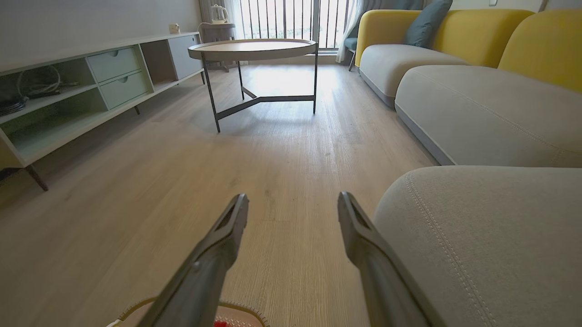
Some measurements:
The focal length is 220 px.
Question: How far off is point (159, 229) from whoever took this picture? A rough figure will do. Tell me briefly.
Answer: About 79 cm.

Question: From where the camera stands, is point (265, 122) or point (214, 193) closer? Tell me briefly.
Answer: Point (214, 193).

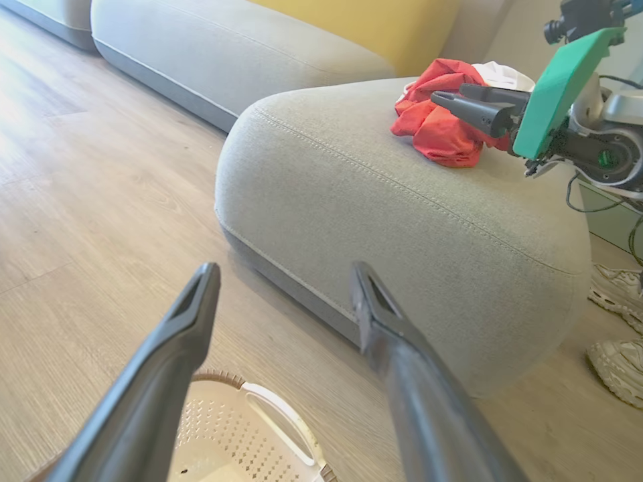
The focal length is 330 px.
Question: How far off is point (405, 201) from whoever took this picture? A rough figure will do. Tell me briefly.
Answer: About 43 cm.

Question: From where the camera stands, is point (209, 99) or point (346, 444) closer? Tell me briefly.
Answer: Point (346, 444).

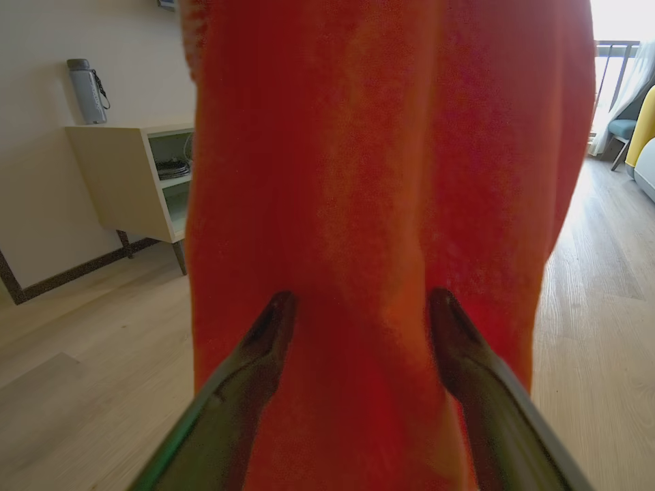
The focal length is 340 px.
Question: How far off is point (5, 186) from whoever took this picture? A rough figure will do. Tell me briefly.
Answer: About 112 cm.

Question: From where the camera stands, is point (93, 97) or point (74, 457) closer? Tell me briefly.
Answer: Point (74, 457).

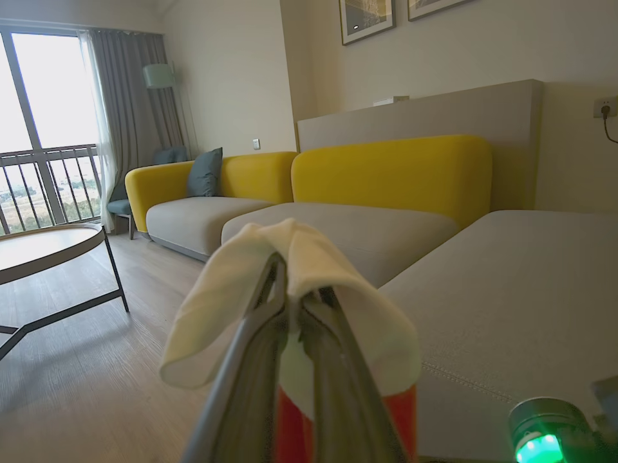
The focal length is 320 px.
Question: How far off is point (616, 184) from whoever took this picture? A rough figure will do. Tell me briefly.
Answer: About 135 cm.

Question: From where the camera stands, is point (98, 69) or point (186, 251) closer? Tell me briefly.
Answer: Point (186, 251).

